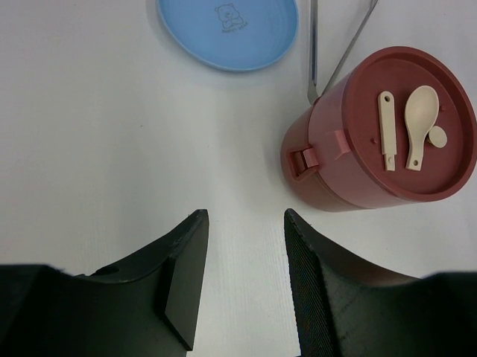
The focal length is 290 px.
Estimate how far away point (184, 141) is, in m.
0.370
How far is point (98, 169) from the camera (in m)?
0.338
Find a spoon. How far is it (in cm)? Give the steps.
Pixel: (421, 111)
Opposite edges: (421, 86), (421, 160)
Apparent span = 160 - 86 = 74 px
Physical span ≈ 6.5 cm
Depth = focal length * physical span / apparent span = 290 * 6.5 / 74 = 25.5 cm
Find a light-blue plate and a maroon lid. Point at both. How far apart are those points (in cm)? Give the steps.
Light-blue plate: at (241, 35), depth ≈ 41.5 cm
Maroon lid: at (396, 70), depth ≈ 27.1 cm
Gap in the image plane ≈ 18.0 cm
Depth gap = 41.5 - 27.1 = 14.4 cm
Distance = sqrt(gap in the image plane^2 + depth gap^2) = sqrt(18.0^2 + 14.4^2) = 23.1 cm
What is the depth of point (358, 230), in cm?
41.1
